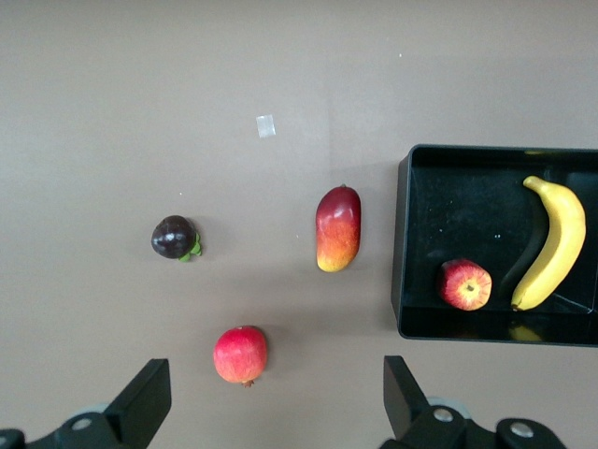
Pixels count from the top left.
Measured along the approach axis, the fingertips are short of the plain red round fruit at pixel (x=239, y=350) by 0.330 m.
For the TCP to aim directly at the box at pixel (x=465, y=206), the required in-plane correction is 0.248 m right and 0.063 m up.
The box lies at roughly 0.526 m from the camera.
The left-right offset of the apple at pixel (x=463, y=284) with respect to the end effector is 0.223 m right.
